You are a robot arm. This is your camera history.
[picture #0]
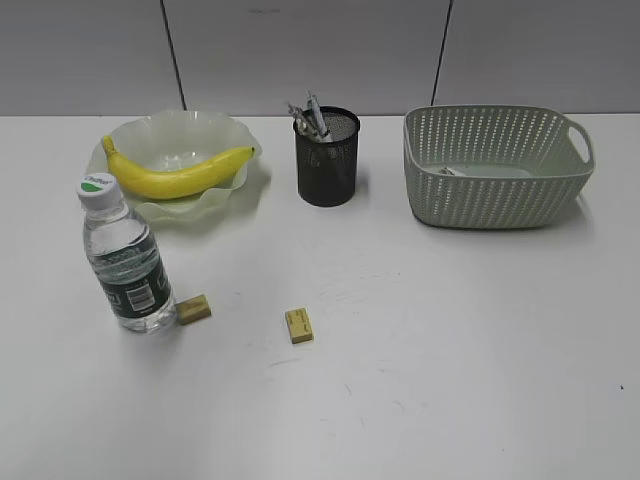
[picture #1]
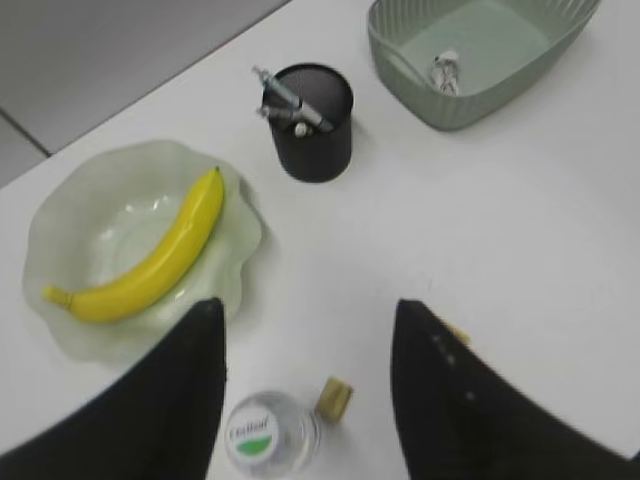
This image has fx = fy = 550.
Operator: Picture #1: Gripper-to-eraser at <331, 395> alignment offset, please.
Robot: right 24 mm, down 249 mm
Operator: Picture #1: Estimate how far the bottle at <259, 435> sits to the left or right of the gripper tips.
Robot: left 25 mm
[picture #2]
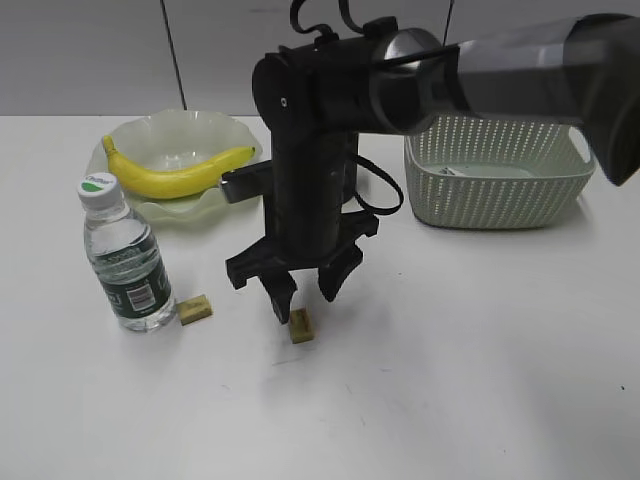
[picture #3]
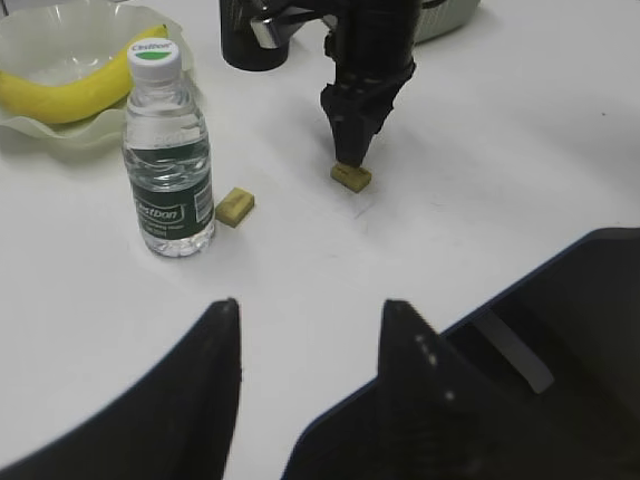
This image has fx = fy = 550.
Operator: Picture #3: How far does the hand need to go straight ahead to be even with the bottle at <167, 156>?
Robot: about 243 mm
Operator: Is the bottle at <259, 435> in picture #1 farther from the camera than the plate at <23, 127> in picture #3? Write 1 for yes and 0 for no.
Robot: 0
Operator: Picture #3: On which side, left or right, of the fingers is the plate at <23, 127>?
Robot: left
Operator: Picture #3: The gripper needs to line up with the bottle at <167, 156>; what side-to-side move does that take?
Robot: left 89 mm
